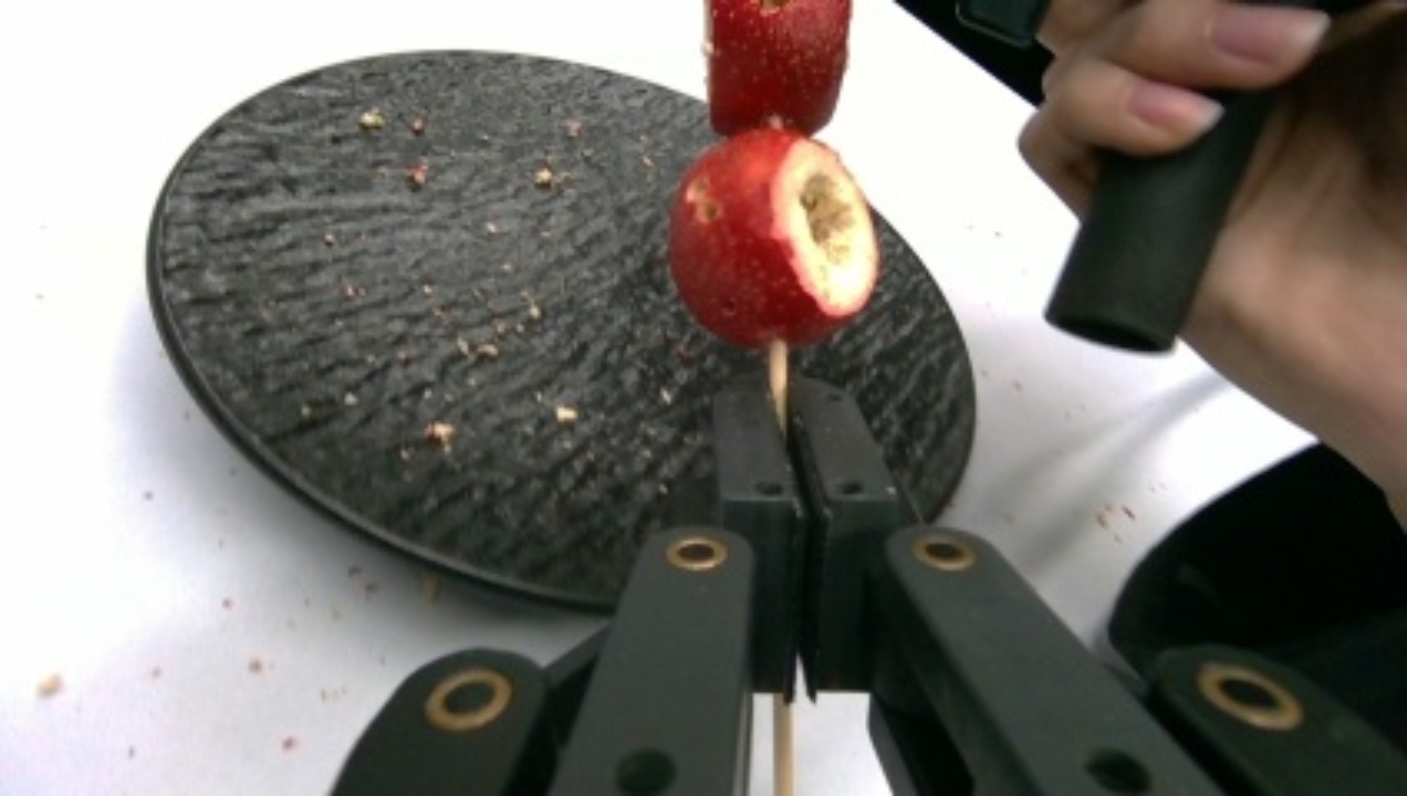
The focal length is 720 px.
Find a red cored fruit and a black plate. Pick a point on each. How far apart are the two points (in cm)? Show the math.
Red cored fruit: pixel (774, 243), depth ≈ 8.6 cm
Black plate: pixel (343, 276), depth ≈ 16.8 cm
Difference across the image ≈ 9.4 cm
Depth difference = 16.8 - 8.6 = 8.2 cm
Straight-line distance = √(difference across the image² + depth difference²) = √(9.4² + 8.2²) = 12.5 cm
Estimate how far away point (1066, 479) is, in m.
0.23
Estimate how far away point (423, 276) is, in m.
0.18
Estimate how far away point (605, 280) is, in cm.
20.5
